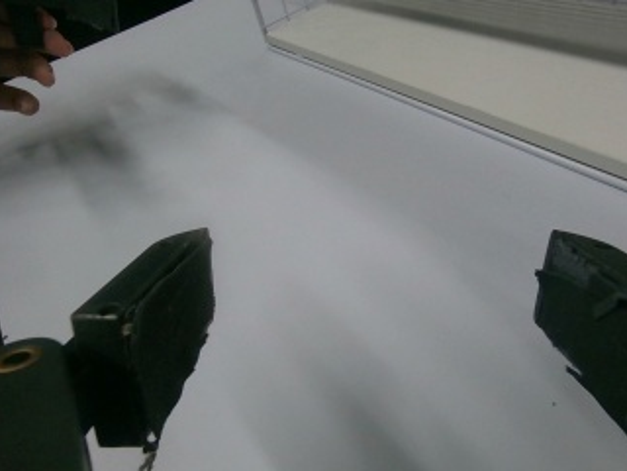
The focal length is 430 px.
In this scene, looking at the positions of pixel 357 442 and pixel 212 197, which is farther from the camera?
pixel 212 197

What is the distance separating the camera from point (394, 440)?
0.150 meters

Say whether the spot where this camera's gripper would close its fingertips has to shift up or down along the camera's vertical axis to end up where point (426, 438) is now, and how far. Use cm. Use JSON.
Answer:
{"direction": "down", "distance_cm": 6.5}

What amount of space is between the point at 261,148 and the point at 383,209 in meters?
0.109

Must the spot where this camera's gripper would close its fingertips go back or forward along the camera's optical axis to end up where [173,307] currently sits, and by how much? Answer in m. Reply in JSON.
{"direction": "back", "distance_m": 0.036}

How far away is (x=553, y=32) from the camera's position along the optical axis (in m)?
0.289

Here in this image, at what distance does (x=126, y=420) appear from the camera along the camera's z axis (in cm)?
6.6

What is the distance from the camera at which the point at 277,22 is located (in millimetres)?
444

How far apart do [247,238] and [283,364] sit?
0.266ft

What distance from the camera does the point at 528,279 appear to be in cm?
18.1

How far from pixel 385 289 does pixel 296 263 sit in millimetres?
48

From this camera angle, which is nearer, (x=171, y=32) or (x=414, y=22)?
(x=414, y=22)

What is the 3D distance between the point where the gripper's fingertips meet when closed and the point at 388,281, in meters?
0.089

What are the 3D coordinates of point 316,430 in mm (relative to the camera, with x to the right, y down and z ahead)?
(1, 73, 159)

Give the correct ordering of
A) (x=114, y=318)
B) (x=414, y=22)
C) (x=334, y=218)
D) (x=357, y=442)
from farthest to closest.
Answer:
(x=414, y=22), (x=334, y=218), (x=357, y=442), (x=114, y=318)

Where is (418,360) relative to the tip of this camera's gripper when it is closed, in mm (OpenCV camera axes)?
(28, 43, 57)

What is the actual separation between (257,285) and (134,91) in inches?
11.41

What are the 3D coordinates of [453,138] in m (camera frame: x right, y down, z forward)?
(0.086, -0.059, 0.257)

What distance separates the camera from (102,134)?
362 mm

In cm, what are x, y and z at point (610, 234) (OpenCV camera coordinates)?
(13.5, 0.0, 18.6)

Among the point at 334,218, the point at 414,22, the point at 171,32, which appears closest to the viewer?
the point at 334,218

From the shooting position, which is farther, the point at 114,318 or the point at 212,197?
the point at 212,197

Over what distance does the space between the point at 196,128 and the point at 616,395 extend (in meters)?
0.320

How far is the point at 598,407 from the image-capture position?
141mm

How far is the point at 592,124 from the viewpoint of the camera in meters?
0.217

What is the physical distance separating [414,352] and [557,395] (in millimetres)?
53

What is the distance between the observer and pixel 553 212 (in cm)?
20.2
